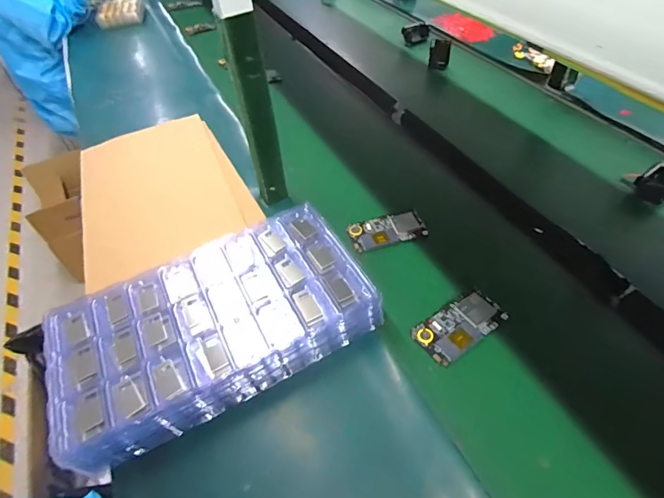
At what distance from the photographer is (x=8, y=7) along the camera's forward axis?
1306mm

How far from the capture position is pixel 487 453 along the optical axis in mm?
585

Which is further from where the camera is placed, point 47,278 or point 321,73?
point 47,278

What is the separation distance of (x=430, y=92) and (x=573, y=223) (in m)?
0.473

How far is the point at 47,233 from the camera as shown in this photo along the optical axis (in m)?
1.493

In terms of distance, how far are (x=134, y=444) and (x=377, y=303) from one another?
1.053 feet

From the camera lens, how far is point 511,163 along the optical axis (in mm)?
961

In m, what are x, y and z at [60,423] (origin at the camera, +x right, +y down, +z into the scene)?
(-0.291, 0.187, 0.445)

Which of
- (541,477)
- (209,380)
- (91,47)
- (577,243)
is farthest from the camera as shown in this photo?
(91,47)

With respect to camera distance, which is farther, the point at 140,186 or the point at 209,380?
the point at 140,186

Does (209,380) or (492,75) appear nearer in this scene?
(209,380)

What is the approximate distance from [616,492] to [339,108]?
0.831 m

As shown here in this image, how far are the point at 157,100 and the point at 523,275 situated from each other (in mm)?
993

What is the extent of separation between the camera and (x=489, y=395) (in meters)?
0.607

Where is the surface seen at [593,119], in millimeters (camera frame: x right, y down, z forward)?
(524, -260, 831)

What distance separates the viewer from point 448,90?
1.016m

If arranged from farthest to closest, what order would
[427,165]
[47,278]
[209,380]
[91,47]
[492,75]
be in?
[47,278]
[91,47]
[492,75]
[427,165]
[209,380]

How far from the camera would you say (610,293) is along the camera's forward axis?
1.861 feet

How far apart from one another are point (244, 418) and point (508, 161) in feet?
2.650

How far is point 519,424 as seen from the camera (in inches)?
22.38

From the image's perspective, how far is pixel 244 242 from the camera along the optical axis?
1.953ft

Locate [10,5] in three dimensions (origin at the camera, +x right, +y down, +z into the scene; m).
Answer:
(-1.005, -0.763, 1.297)

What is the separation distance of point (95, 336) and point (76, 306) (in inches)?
2.49
